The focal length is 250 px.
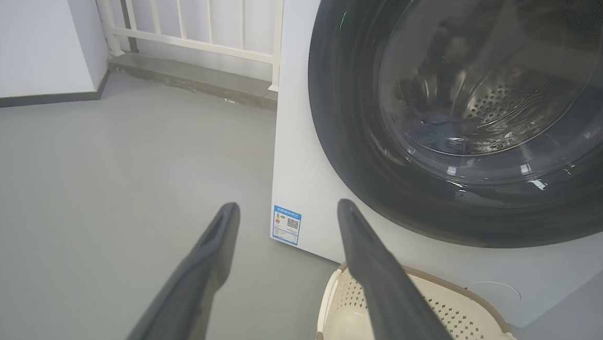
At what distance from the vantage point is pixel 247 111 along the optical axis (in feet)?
4.233

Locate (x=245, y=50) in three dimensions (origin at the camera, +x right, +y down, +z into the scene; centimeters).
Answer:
(-27.5, -58.9, 126.0)

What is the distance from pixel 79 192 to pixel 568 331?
131.7cm

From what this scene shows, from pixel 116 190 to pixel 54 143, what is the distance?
0.443 metres

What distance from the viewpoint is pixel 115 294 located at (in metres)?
0.487

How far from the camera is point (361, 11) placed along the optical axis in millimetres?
314

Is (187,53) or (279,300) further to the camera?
(187,53)

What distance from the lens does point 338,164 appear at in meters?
0.419

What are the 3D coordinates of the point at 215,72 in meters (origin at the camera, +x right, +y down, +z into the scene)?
(-0.481, -0.541, 1.415)

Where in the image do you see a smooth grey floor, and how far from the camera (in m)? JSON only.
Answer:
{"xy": [93, 188], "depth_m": 0.736}

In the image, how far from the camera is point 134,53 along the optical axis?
1544 mm

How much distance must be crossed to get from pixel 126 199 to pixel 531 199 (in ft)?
3.011

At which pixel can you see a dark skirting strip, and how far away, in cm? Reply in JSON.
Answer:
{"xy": [26, 101], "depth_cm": 110.8}

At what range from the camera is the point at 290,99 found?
16.68 inches

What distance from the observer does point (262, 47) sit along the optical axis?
1236 millimetres

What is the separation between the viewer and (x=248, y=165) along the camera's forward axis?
0.932 m

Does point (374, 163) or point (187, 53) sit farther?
point (187, 53)

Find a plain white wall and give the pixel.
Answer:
[15, 33]

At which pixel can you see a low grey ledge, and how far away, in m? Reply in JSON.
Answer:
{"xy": [192, 79], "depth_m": 1.335}

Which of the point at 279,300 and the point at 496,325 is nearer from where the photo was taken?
the point at 496,325

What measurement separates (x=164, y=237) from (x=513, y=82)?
2.447 ft
